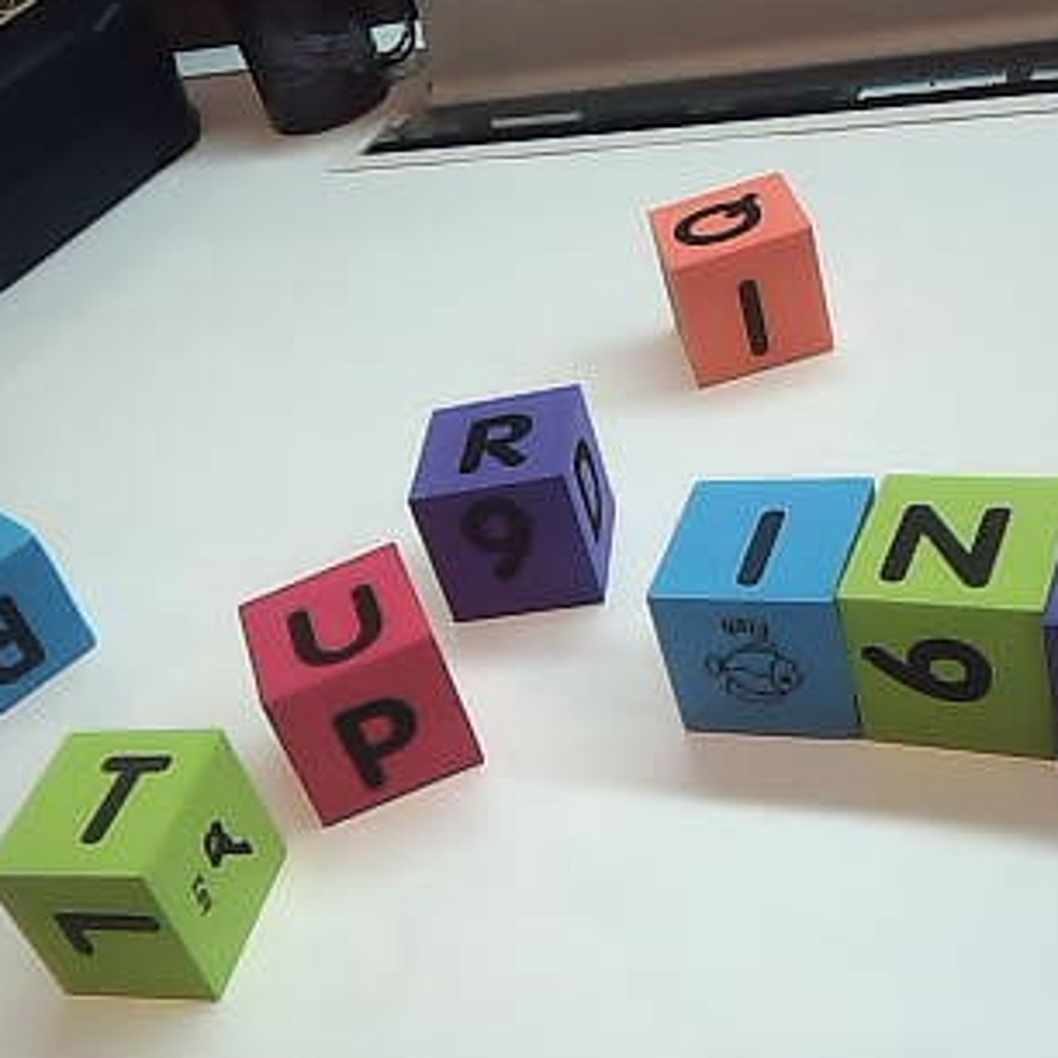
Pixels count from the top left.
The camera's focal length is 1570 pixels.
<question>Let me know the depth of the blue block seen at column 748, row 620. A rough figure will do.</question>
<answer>approximately 405mm</answer>
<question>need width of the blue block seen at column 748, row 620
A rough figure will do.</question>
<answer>approximately 48mm</answer>
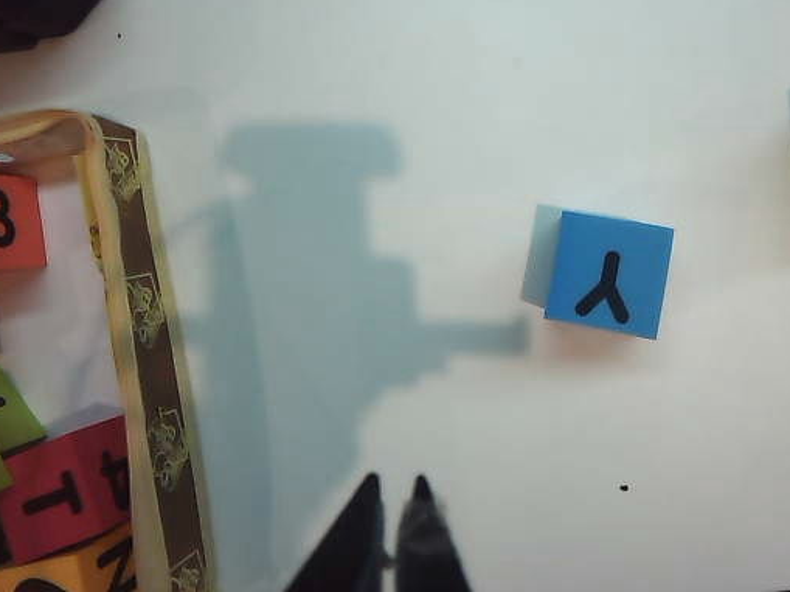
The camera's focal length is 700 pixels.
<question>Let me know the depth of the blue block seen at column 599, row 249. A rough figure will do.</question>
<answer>approximately 314mm</answer>
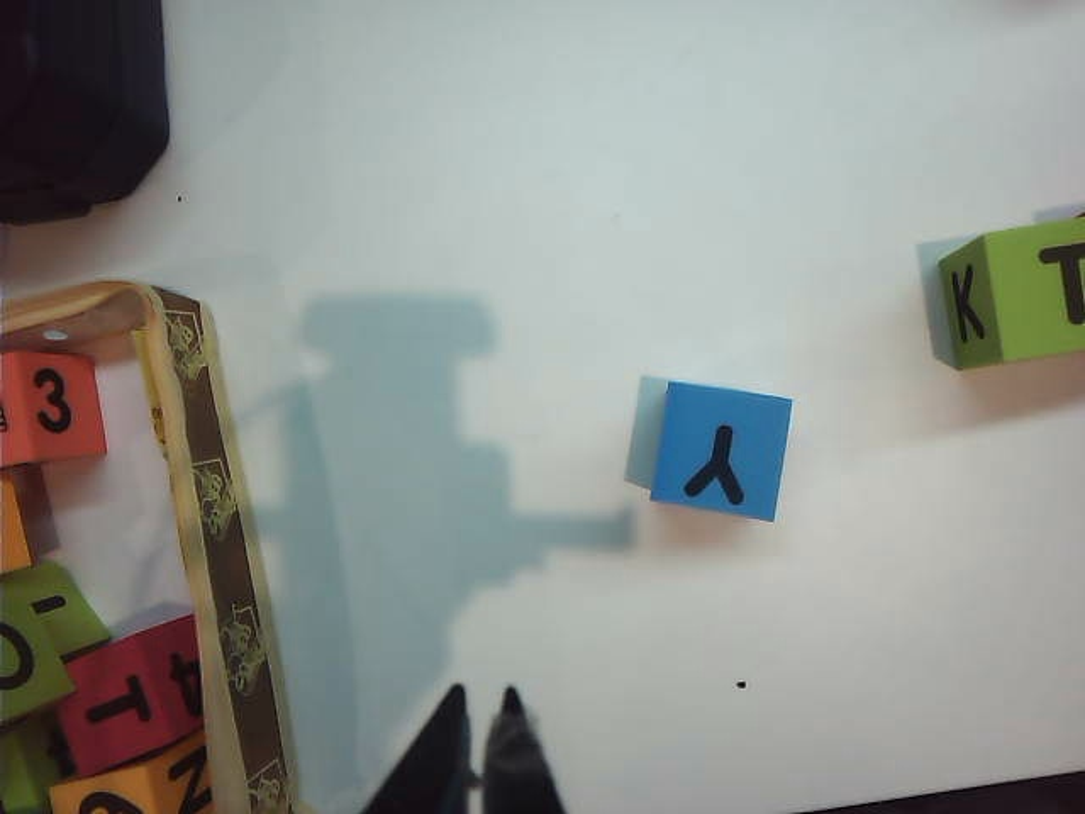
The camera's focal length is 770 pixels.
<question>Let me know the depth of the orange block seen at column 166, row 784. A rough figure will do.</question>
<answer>approximately 351mm</answer>
